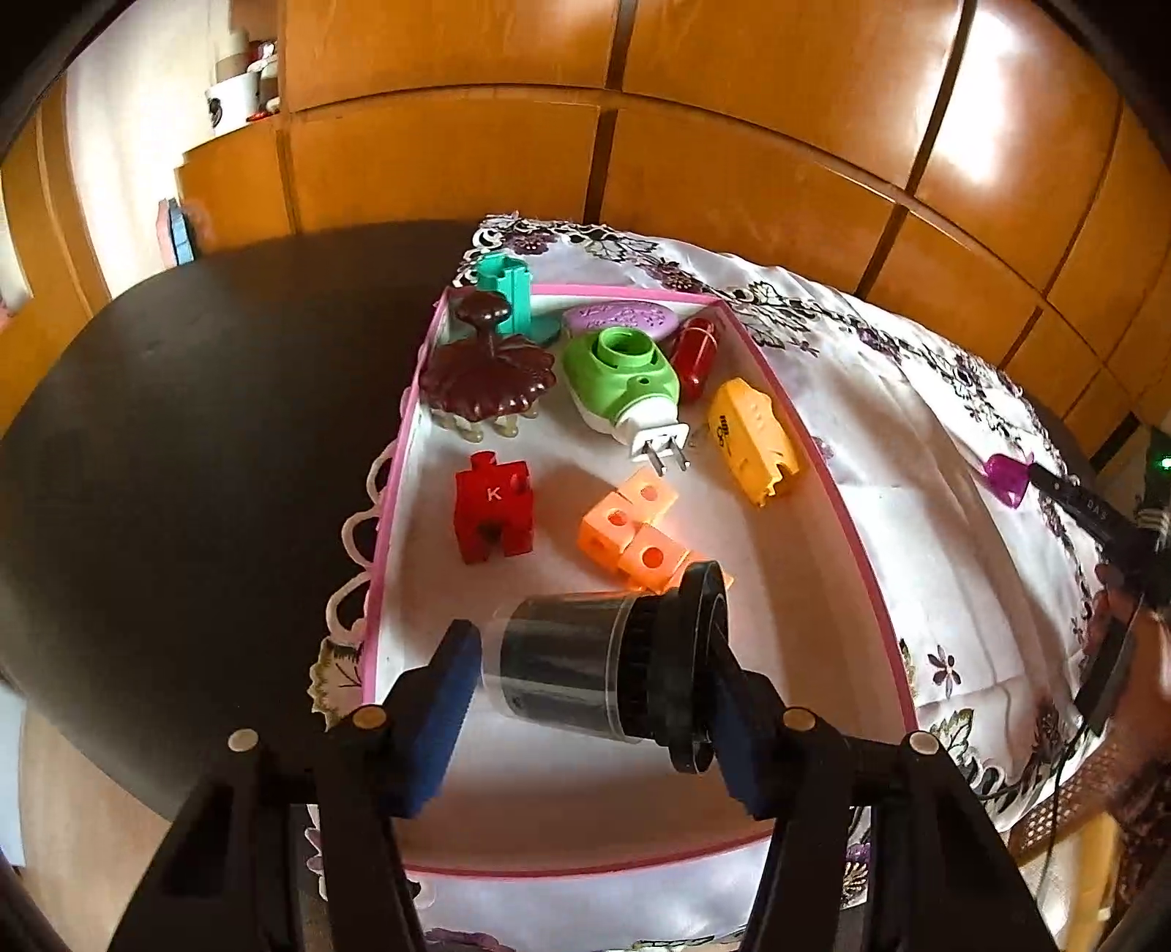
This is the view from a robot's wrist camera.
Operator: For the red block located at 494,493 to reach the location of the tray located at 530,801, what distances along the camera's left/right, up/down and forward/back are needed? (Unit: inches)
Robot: right by 0.7, down by 4.1 and back by 2.1
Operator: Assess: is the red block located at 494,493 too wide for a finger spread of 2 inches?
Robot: no
